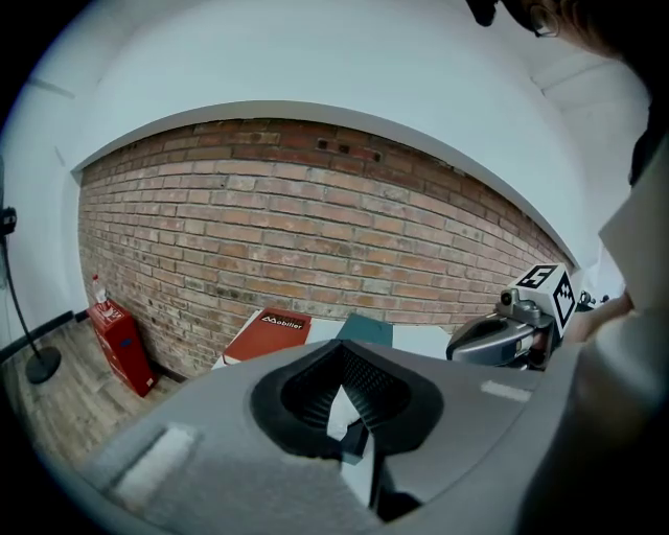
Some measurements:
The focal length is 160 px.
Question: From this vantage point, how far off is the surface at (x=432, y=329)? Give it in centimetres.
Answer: 61.4 centimetres

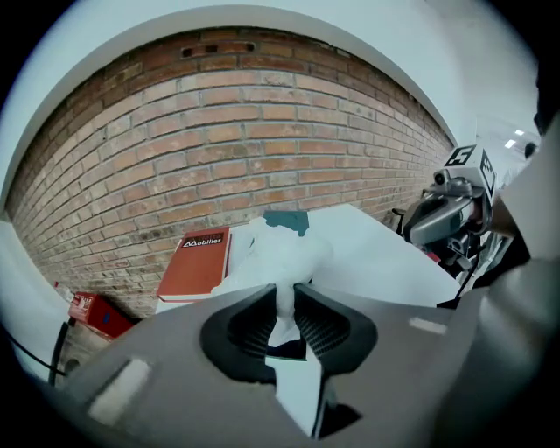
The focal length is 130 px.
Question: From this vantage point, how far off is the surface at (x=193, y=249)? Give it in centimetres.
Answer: 34.5 centimetres

